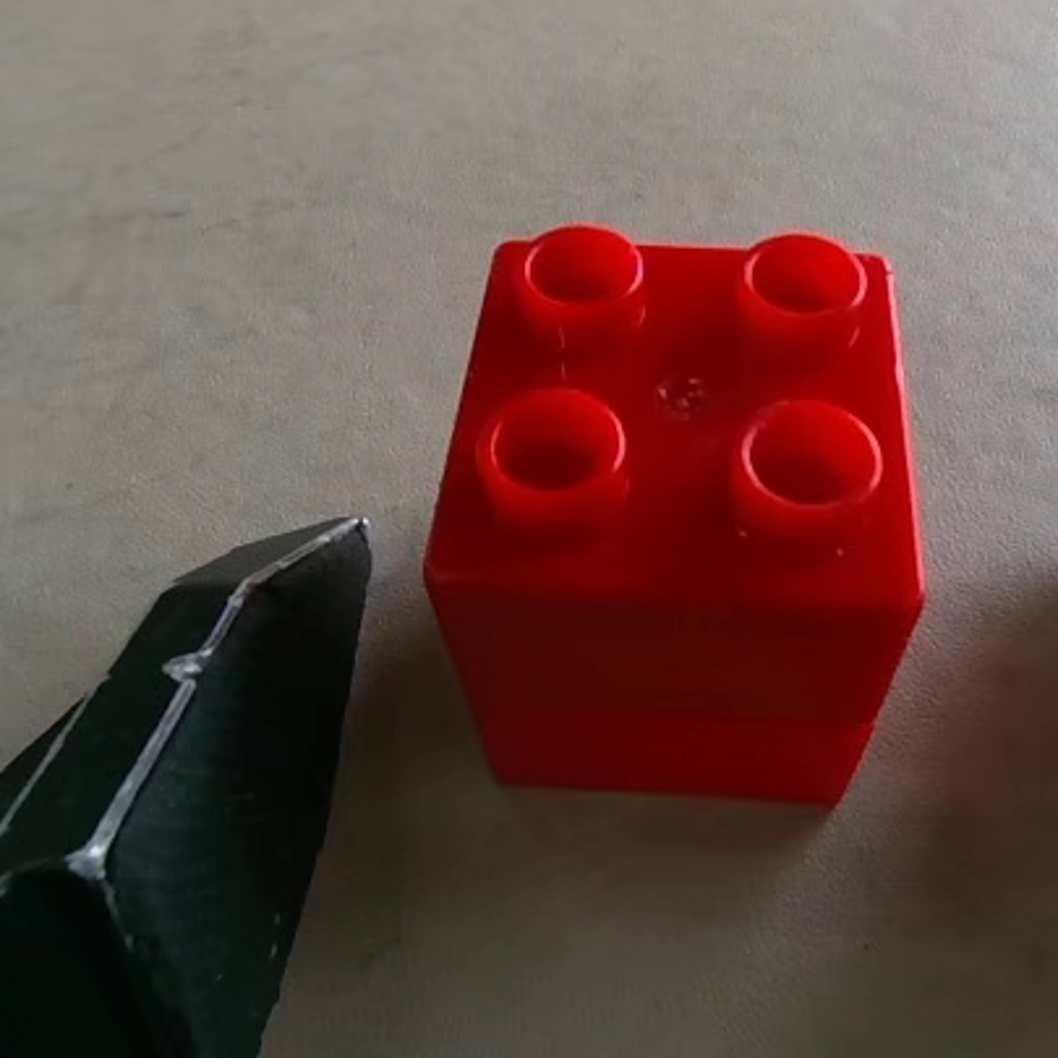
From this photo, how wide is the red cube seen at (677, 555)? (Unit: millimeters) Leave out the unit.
34
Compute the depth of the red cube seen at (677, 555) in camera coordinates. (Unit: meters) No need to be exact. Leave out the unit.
0.07
